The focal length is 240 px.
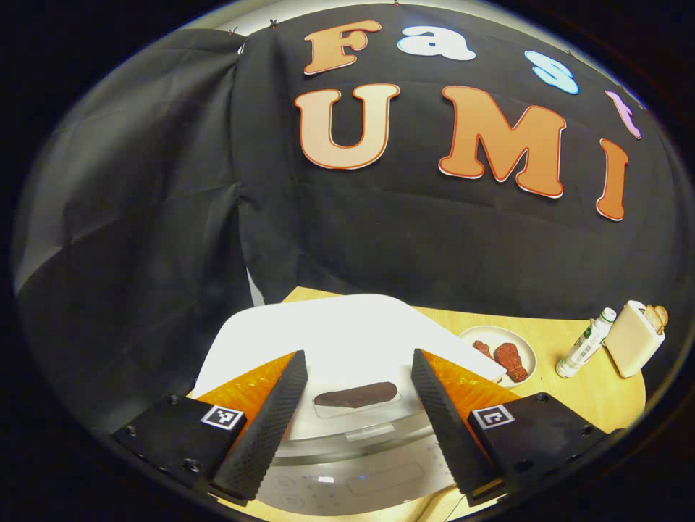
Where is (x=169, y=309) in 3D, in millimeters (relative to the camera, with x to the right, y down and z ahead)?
(-572, 172, 566)

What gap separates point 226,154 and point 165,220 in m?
0.348

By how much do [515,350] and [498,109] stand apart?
678 millimetres

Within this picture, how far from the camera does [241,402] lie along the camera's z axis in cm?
8.3

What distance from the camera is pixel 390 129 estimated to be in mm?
525

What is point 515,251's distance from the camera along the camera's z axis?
0.518 meters

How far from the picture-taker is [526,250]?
50.2 centimetres

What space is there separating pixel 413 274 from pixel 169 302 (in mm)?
778

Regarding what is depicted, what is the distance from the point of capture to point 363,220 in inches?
26.35

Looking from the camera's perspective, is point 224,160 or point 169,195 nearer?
point 169,195

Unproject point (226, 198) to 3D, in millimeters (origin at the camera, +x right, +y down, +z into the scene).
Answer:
(-434, -254, 723)

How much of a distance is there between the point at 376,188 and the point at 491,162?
330 millimetres

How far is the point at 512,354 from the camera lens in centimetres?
36.0

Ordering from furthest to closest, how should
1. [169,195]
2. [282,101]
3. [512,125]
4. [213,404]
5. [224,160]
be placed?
1. [224,160]
2. [282,101]
3. [169,195]
4. [512,125]
5. [213,404]

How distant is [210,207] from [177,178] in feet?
0.567

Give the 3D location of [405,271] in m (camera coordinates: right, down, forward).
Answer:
(0.176, 0.036, 0.682)

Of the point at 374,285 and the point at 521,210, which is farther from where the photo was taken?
the point at 374,285

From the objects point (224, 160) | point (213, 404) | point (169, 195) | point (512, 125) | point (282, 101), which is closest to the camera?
point (213, 404)

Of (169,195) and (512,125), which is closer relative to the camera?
(512,125)

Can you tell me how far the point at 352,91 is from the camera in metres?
0.504

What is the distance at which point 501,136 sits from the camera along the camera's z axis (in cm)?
41.5

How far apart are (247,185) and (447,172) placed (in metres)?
0.654

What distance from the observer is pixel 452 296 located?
2.127 feet
